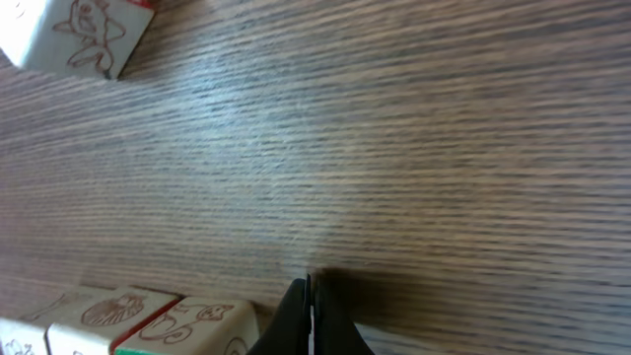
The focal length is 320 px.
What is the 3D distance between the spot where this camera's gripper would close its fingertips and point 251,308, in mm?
27

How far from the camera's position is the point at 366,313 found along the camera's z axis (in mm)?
94

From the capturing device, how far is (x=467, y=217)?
0.080m

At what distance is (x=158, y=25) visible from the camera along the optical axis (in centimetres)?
10.5

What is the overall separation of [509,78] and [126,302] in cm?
14.1

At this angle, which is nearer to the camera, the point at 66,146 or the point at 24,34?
the point at 24,34

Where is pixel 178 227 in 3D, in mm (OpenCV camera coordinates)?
(-49, 18, 116)

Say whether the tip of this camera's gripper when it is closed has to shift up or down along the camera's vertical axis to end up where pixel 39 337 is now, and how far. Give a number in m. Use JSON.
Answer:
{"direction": "down", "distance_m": 0.020}

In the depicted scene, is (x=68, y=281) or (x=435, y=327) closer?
(x=435, y=327)

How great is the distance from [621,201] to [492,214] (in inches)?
0.97

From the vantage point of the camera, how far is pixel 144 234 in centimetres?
12.3

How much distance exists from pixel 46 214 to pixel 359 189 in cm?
14.8

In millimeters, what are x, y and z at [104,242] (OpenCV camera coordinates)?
(-88, 28, 134)

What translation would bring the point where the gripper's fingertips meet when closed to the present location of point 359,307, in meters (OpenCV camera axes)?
(0.014, 0.004, 0.000)

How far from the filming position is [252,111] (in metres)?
0.097

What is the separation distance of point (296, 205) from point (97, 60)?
0.261ft

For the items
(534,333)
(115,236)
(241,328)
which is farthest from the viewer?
(115,236)

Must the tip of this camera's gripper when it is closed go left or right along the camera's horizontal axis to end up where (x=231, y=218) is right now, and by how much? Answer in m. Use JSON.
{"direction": "left", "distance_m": 0.027}

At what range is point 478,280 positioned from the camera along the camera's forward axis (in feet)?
0.267

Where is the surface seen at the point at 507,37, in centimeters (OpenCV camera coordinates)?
(4.4, -3.1, 7.1)

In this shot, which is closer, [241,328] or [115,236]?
[241,328]

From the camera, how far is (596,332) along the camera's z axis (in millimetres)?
73

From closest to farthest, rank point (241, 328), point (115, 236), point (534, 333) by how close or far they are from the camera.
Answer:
point (534, 333) < point (241, 328) < point (115, 236)

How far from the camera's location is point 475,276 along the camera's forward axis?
0.081 m

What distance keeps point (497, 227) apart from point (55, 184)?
6.72 inches

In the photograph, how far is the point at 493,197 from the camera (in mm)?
77

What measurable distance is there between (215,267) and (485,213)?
0.087 meters
